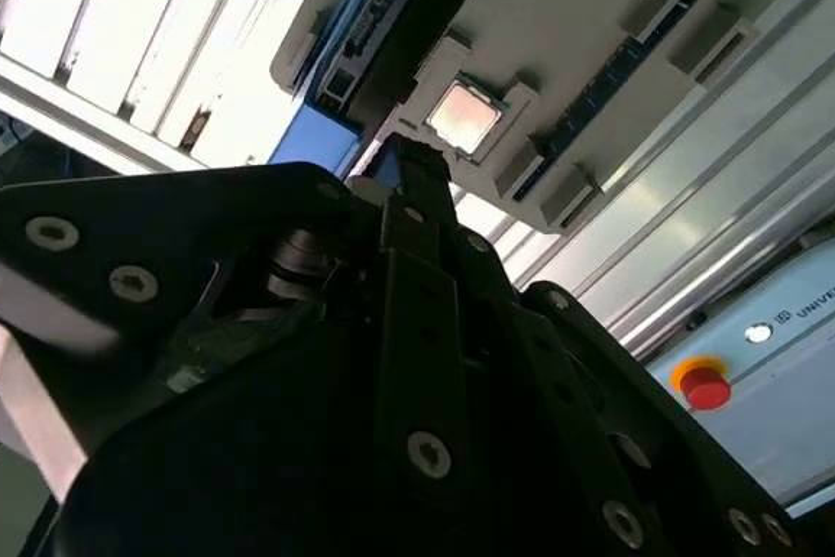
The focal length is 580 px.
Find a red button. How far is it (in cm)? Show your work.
Position in the image: (706, 388)
Opposite edges: (692, 369), (718, 407)
Size in the image = √((718 − 692)² + (407 − 369)²) = 46 px
Real size ≈ 3.0 cm
Depth = focal length × real size / size in the image = 580 × 3.0 / 46 = 37.8 cm
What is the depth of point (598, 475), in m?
0.071
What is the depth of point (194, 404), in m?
0.066
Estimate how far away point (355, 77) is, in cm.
16.9
